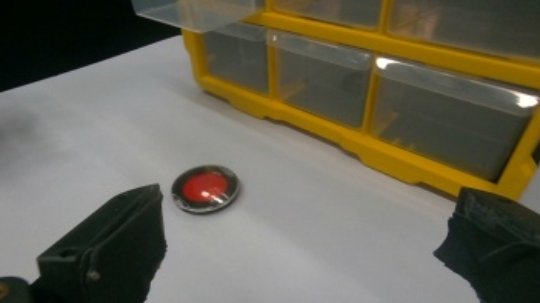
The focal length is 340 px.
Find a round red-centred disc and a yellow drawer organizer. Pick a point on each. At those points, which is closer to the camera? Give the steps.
Round red-centred disc: pixel (205, 188), depth: about 30.3 cm
Yellow drawer organizer: pixel (431, 82), depth: about 24.9 cm
Comparison: 24.9 < 30.3
Answer: yellow drawer organizer
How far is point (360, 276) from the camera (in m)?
0.237
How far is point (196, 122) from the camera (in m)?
0.407
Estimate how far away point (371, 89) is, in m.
0.293
